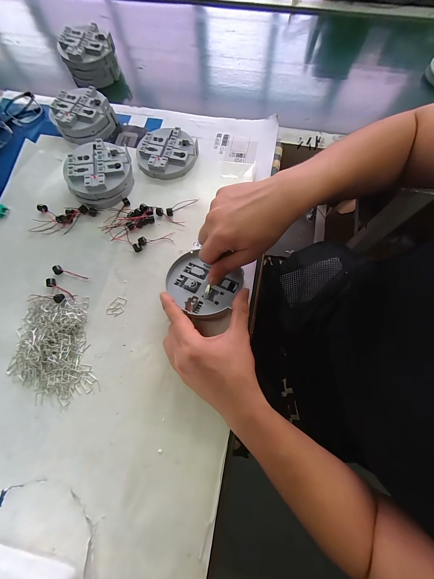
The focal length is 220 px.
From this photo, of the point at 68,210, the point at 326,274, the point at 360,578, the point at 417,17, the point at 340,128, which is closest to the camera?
the point at 360,578

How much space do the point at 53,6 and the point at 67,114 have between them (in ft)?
2.029

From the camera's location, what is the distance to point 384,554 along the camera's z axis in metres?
0.209

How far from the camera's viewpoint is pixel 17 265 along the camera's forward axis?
33.7 centimetres

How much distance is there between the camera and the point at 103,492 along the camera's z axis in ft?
0.821

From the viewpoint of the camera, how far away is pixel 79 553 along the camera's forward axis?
0.775ft

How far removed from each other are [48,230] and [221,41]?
58.4 cm

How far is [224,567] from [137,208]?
1324 millimetres

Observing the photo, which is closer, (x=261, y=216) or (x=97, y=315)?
(x=261, y=216)

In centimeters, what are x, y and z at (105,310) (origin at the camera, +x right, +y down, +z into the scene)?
(-16.0, 3.0, 31.5)

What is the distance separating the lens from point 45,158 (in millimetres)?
398

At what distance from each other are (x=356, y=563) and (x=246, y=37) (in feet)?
3.014

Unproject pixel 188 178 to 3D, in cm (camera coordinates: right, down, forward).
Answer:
(-4.9, -19.2, 37.9)

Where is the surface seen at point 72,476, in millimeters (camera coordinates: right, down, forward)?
(-169, 219, 256)

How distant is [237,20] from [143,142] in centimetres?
46.7

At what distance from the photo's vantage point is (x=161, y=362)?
29.2 cm

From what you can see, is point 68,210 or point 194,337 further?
point 68,210

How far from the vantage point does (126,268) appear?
0.336 metres

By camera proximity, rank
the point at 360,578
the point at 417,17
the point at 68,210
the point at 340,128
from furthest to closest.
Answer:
the point at 340,128 → the point at 417,17 → the point at 68,210 → the point at 360,578

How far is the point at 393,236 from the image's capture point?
0.524 m

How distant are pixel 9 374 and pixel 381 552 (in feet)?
1.526

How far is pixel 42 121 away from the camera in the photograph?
438mm

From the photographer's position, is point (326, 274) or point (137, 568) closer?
point (137, 568)
